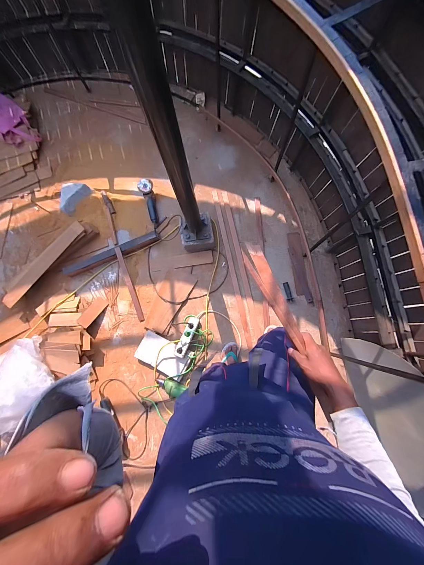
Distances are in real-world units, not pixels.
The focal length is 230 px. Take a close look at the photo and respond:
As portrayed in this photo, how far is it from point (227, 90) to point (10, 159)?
159.3 cm

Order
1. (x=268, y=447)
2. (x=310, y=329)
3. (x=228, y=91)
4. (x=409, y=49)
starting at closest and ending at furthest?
(x=268, y=447), (x=409, y=49), (x=310, y=329), (x=228, y=91)

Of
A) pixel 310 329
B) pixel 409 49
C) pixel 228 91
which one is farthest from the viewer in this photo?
pixel 228 91

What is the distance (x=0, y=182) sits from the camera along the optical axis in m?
1.661

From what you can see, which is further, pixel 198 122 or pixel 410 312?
pixel 198 122

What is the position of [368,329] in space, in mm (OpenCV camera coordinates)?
(804, 242, 1200)

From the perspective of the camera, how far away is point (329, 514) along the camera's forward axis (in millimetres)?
183

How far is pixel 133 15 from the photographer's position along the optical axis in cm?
43.8

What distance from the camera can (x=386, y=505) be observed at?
0.673ft

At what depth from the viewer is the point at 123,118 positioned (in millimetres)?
1706

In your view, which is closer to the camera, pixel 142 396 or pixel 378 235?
pixel 378 235

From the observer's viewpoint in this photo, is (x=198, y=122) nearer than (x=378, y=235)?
No

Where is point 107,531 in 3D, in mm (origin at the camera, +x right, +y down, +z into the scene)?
(-37, 87, 82)

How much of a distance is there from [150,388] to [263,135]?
1.753m

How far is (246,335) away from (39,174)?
181.3 cm

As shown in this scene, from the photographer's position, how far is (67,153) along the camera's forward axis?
5.514ft

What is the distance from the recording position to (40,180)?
1.651 meters

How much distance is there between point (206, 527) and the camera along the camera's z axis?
177 mm

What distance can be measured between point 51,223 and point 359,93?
1.760m

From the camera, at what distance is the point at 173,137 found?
72.1 centimetres

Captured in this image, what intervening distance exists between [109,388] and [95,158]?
1.550 meters

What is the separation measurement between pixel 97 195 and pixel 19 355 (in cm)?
105.8

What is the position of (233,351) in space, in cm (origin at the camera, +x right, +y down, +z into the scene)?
(12.6, 40.3, 136.2)
